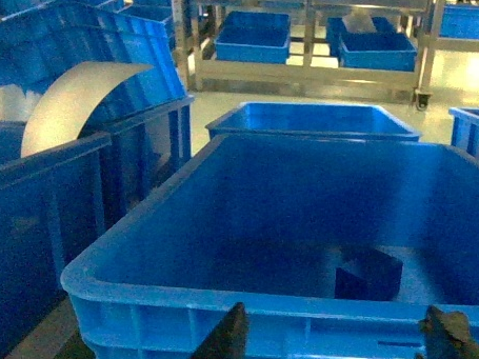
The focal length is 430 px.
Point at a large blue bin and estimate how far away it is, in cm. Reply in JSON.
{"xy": [262, 118], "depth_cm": 100.8}
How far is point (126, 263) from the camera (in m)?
0.250
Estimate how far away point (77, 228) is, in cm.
50.3
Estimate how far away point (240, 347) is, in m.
0.094
